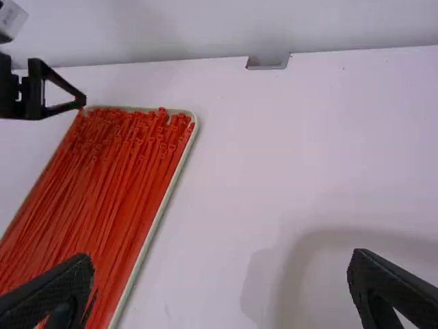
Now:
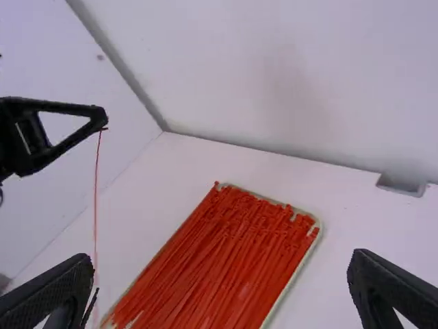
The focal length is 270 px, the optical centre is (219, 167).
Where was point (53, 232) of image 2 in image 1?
out of view
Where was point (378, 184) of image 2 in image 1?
[246, 66]
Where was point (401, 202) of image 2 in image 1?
[268, 77]
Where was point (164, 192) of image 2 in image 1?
[21, 138]
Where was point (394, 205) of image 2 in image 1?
[262, 82]
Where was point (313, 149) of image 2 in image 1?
[180, 47]
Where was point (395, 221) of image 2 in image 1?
[264, 96]
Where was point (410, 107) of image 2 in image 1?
out of view
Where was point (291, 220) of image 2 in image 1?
[167, 123]
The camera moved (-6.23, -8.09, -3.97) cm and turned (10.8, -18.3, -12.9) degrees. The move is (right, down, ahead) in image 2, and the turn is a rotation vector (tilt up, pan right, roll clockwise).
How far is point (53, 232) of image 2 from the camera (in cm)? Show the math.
Match in image 1: out of view, so can't triangulate
Estimated depth: about 77.1 cm
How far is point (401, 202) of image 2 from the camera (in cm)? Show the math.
Match in image 1: (268, 77)
Lens distortion: small
Corrected for the turn = (268, 77) rotated by (-10.8, 18.3, 12.9) degrees = (377, 147)
Shift in y = 147 - 202 = -55 px
Pixels from centre = 147 - 167 = -20 px
Depth = (focal length * move down - pixels from centre * move ahead) / shift = (270 * (-8.09) - (-20) * (-3.97)) / (-55) = (-2184.3 - 79.4) / (-55) = -2263.7 / (-55) = 41.2 cm
